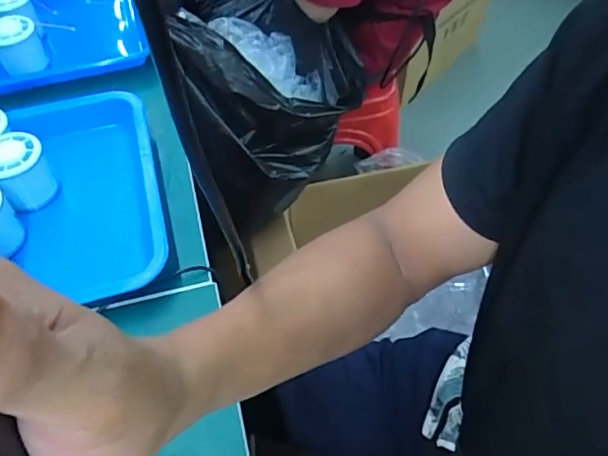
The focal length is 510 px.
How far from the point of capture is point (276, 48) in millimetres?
925

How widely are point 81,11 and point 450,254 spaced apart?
29.00 inches

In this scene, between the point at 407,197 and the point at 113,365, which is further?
the point at 407,197

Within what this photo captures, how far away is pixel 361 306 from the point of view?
1.048ft

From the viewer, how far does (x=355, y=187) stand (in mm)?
1018

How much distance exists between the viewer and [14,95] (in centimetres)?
61.3

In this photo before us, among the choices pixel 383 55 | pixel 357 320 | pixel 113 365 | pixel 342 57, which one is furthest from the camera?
pixel 383 55

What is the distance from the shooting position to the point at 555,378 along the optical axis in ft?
0.874

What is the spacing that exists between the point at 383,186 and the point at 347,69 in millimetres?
262

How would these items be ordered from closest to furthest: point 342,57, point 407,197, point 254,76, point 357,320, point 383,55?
point 357,320
point 407,197
point 254,76
point 342,57
point 383,55

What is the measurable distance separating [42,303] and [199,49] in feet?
2.043

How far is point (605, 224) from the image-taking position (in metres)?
0.232

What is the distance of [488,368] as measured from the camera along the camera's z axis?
340mm

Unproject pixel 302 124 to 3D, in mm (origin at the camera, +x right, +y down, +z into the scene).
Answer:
(-3, -160, 771)

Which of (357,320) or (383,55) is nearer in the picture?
(357,320)

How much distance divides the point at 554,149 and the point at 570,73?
0.038 metres

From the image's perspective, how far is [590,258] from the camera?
0.236 m

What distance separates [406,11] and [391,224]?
61.2 cm

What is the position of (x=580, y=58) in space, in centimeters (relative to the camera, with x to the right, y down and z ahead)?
(13.4, -8.3, 24.8)

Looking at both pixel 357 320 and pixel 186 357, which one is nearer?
pixel 186 357

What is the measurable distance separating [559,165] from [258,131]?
0.562 m

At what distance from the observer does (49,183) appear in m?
0.506

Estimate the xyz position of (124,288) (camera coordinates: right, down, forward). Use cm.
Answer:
(-14.9, 5.0, 41.8)
